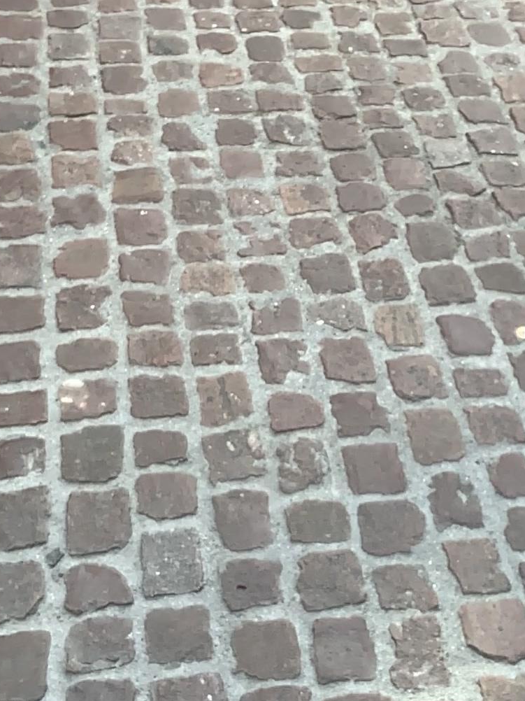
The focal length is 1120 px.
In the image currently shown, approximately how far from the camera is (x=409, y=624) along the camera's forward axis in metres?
1.53

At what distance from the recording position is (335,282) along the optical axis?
1999 mm

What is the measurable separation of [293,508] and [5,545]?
16.4 inches

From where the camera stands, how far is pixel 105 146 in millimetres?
2226

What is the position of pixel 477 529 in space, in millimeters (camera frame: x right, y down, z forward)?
(318, 265, 1647)

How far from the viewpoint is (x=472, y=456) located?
68.5 inches

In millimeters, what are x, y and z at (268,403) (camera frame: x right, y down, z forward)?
(9, 85, 1801)

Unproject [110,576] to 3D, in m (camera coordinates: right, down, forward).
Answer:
(-0.21, 0.31, 1.58)

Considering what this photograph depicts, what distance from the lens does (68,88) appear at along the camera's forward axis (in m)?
2.35

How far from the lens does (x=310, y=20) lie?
8.53ft

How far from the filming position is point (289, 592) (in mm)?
1567

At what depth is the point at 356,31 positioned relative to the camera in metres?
2.58

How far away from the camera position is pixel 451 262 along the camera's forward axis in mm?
2050
